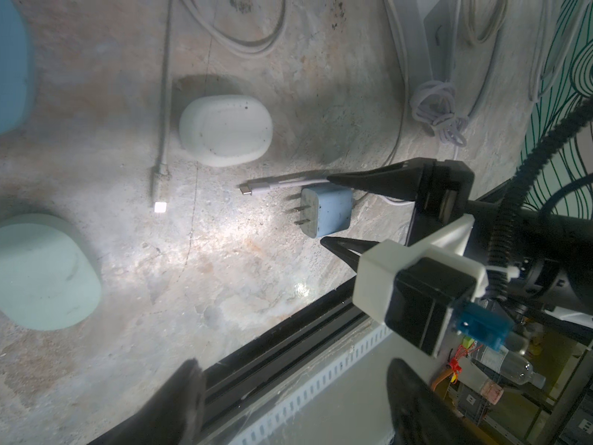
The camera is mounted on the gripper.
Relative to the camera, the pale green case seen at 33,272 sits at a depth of 13.5 cm.
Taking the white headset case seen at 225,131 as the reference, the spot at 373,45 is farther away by 8.0 cm.
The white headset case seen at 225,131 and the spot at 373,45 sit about 17.4 cm from each other.
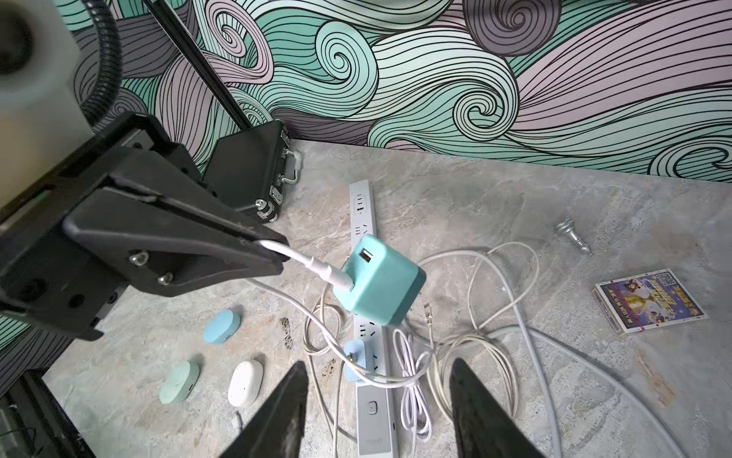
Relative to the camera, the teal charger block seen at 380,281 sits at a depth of 14.3 cm.
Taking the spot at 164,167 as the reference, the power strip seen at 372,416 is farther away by 19.2 cm.
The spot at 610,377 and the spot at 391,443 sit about 25.9 cm from each other.
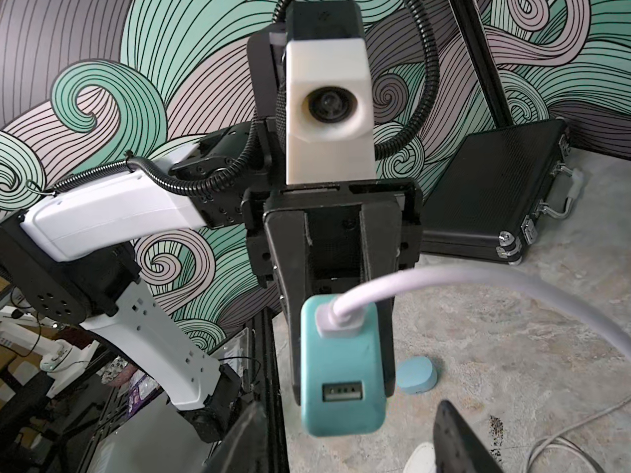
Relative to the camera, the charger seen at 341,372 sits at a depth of 10.2 cm.
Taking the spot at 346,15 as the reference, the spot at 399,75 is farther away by 56.4 cm.
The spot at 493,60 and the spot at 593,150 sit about 26.4 cm from each other.
